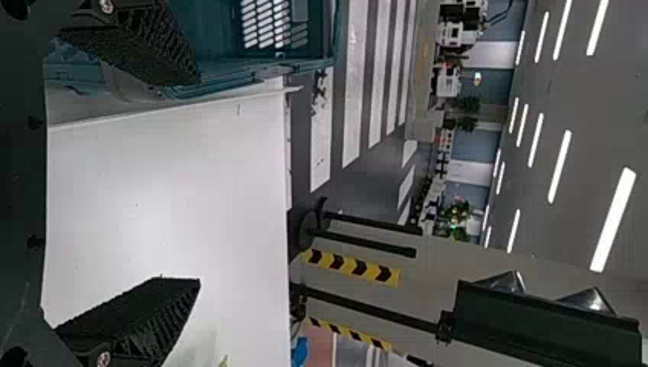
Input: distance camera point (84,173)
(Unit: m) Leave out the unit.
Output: 0.319
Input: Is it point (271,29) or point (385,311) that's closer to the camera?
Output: point (271,29)
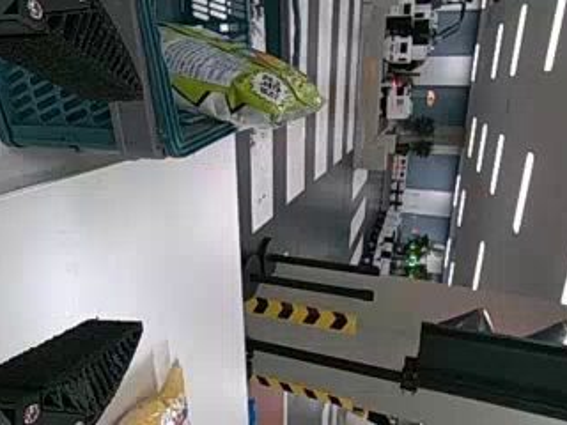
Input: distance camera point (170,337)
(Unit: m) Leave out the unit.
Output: 0.583
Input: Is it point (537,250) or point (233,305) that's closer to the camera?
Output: point (233,305)
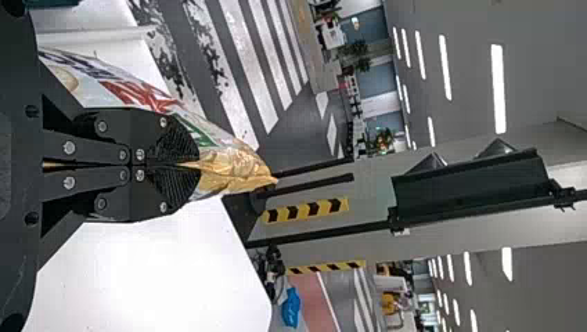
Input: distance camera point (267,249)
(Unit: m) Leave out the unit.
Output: 2.690
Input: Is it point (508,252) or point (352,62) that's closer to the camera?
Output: point (508,252)
